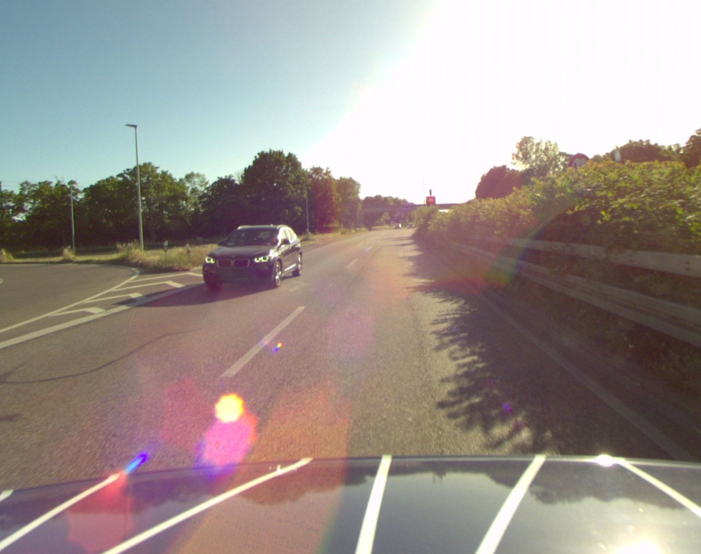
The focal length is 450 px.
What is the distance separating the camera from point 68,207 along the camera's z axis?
64.5 meters

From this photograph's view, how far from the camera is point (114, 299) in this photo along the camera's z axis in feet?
39.3

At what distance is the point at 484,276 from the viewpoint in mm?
11499

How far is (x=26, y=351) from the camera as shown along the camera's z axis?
717 cm

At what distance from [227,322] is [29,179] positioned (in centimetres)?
7574

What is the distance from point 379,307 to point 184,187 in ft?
245

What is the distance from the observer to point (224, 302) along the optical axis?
1060cm

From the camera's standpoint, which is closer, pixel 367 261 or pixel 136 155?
pixel 367 261

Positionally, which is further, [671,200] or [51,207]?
[51,207]

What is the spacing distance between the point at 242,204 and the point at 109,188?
22.9 meters

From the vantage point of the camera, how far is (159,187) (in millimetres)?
73471

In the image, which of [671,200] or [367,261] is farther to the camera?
[367,261]

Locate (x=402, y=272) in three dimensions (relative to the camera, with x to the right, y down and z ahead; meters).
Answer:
(1.86, -0.21, 15.36)

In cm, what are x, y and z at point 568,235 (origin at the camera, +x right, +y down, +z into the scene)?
(338, -65, 669)

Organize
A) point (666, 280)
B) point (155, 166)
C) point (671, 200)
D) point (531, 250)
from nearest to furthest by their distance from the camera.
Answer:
point (666, 280)
point (671, 200)
point (531, 250)
point (155, 166)

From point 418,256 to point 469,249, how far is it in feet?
22.8

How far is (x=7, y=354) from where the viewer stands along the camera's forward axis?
7.00m

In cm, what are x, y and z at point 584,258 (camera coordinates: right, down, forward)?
(326, -25, 603)

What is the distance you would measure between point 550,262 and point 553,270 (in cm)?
57

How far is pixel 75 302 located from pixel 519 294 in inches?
421

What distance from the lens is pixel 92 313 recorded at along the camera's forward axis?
1007cm

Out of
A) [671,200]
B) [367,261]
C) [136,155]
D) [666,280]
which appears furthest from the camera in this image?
[136,155]

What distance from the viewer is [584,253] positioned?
6.24 m
